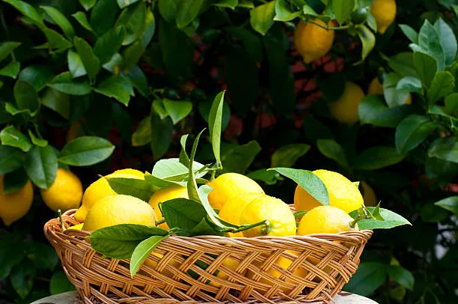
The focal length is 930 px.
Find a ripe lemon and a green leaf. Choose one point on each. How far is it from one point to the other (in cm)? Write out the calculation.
Ripe lemon: pixel (119, 213), depth ≈ 105.6 cm
Green leaf: pixel (122, 239), depth ≈ 101.5 cm
Gap across the image ≈ 2.7 cm
Depth gap = 105.6 - 101.5 = 4.1 cm
Straight-line distance = sqrt(gap across the image^2 + depth gap^2) = sqrt(2.7^2 + 4.1^2) = 4.9 cm
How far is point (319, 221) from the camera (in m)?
1.054
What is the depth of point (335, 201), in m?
1.141
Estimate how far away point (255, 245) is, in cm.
99.9
